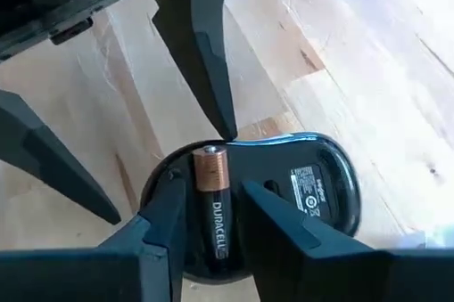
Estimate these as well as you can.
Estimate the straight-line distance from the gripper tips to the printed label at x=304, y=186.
0.044 m
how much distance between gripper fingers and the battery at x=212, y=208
0.011 m
